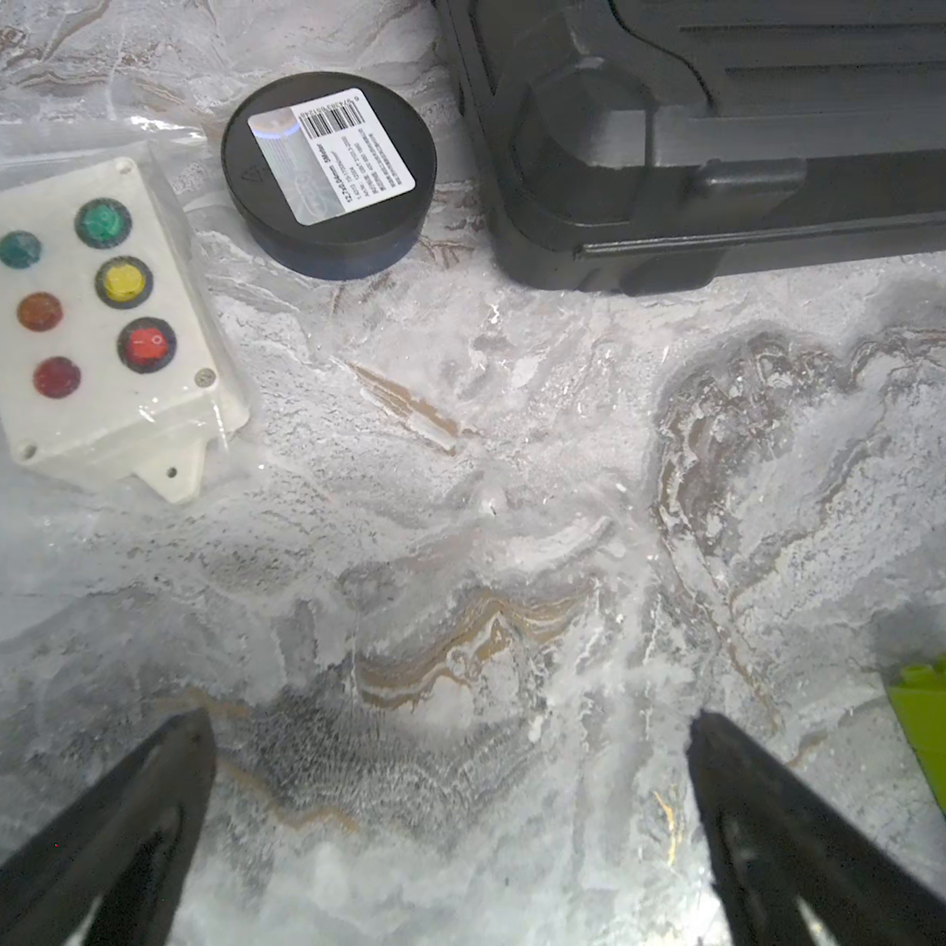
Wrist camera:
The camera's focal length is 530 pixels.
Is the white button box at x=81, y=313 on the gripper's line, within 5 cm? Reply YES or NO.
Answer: NO
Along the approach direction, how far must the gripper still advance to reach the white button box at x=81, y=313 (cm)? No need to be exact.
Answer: 9 cm or so.
